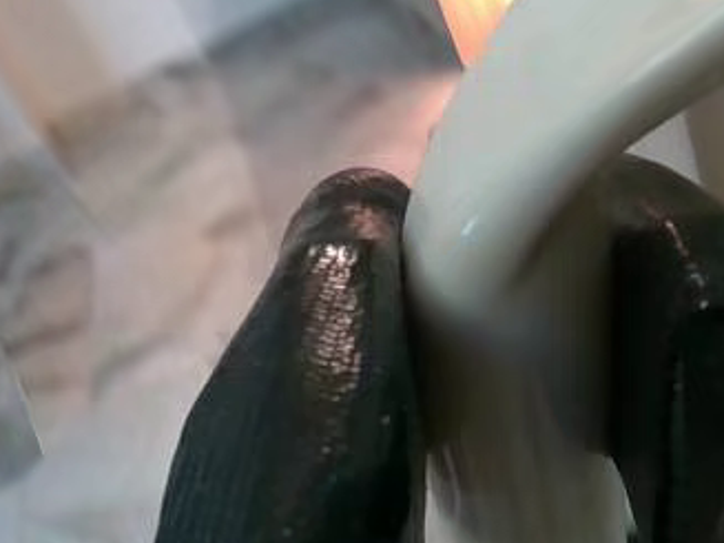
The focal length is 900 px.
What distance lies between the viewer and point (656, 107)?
0.059 meters

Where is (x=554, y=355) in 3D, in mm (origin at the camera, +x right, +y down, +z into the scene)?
(16, 7, 75)

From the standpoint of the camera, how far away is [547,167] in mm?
63

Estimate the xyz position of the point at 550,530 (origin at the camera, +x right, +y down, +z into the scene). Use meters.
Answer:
(0.019, 0.026, 0.092)

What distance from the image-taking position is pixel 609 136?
61 millimetres

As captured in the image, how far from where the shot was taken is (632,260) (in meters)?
0.072

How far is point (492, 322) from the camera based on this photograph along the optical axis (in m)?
0.071

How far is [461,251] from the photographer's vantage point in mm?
68

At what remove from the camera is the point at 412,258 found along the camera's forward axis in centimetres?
7.2

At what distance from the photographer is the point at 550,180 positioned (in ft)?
0.207

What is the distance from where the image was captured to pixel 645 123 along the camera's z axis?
6.0 cm
